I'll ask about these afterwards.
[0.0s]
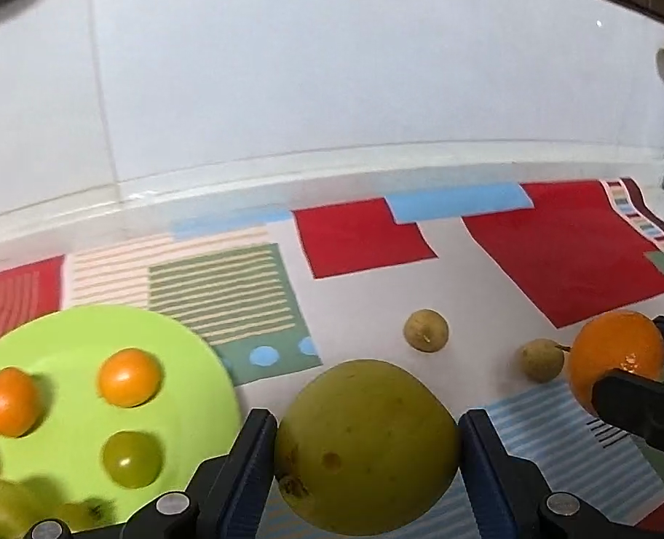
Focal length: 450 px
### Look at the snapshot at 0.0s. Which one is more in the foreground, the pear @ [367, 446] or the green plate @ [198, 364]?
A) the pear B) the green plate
A

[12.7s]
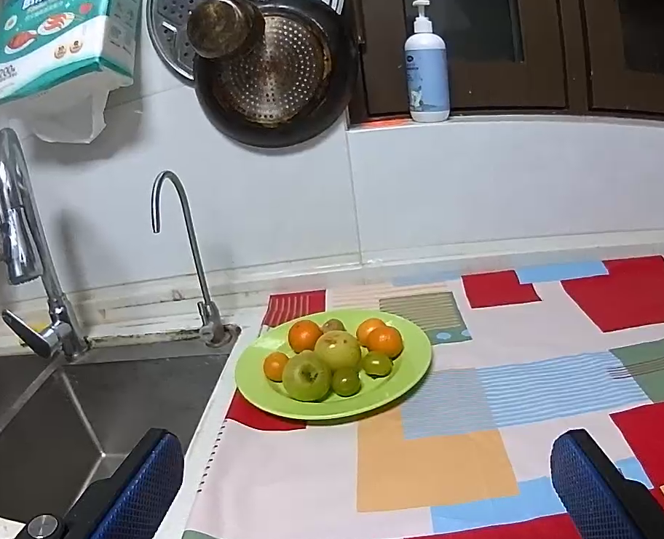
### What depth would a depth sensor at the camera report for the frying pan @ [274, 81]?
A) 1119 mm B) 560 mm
B

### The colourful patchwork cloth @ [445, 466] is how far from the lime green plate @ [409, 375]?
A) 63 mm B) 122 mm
B

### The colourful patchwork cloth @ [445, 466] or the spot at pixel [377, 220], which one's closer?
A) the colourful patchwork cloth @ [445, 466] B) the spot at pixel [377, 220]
A

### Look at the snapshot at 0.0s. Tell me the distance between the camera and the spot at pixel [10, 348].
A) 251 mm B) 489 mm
A

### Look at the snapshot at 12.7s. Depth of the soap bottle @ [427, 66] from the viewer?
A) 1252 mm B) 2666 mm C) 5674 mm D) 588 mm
D

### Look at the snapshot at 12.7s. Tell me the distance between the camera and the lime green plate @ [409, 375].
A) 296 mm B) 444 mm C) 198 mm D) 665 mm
B

